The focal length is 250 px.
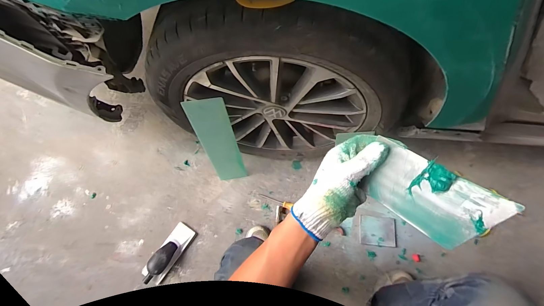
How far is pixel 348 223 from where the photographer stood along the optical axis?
0.91 meters

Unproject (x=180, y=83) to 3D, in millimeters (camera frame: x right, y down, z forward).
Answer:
(-201, -152, 558)

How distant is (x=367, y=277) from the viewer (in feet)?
2.77

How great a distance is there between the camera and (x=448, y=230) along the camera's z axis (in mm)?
256

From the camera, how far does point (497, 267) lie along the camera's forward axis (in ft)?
2.81

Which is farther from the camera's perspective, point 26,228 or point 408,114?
point 26,228

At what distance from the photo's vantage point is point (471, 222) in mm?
242

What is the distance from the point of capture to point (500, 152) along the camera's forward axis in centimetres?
102.9

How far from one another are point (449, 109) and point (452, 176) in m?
0.36

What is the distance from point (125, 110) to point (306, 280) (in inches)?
38.42

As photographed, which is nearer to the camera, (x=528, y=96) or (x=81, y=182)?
(x=528, y=96)

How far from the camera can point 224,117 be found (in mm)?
691

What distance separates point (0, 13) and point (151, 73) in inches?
11.02

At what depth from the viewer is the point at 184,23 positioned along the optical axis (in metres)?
0.42

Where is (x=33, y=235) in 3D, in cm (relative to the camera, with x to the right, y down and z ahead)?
(-86.8, 30.2, 92.5)

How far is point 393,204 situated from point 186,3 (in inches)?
16.62

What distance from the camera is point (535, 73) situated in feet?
1.95

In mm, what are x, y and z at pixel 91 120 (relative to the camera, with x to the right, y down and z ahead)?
(-773, -138, 1085)

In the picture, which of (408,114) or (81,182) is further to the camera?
(81,182)

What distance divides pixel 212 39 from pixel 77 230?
89.5 centimetres

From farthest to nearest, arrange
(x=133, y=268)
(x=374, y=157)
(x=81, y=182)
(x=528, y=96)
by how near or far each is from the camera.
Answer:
(x=81, y=182) > (x=133, y=268) > (x=528, y=96) > (x=374, y=157)

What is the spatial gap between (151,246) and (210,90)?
0.61m

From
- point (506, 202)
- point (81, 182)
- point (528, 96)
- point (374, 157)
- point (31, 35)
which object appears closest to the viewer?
point (506, 202)
